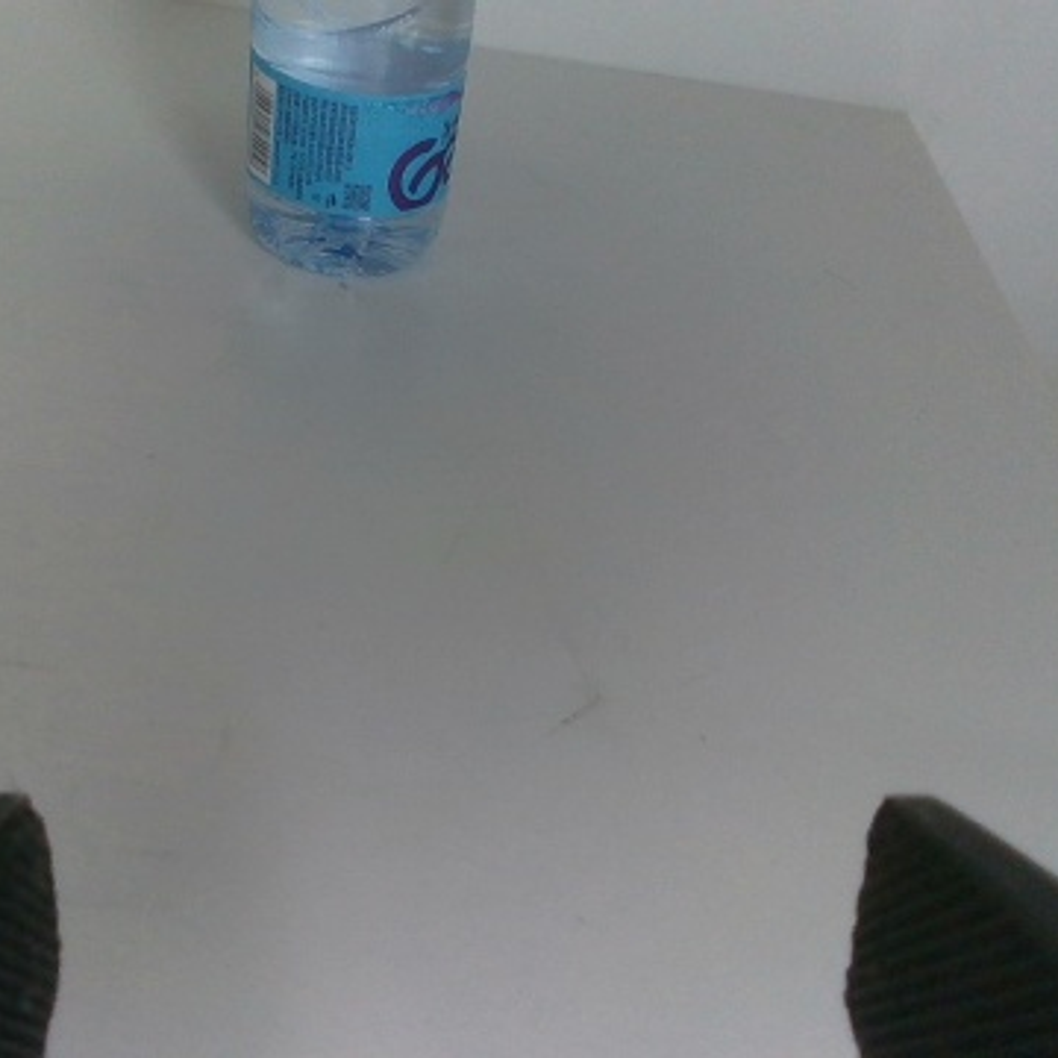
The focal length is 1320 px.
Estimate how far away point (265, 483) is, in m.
0.346
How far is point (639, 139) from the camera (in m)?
0.554
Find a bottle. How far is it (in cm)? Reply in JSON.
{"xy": [357, 60], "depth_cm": 37.5}
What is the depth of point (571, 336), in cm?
42.5
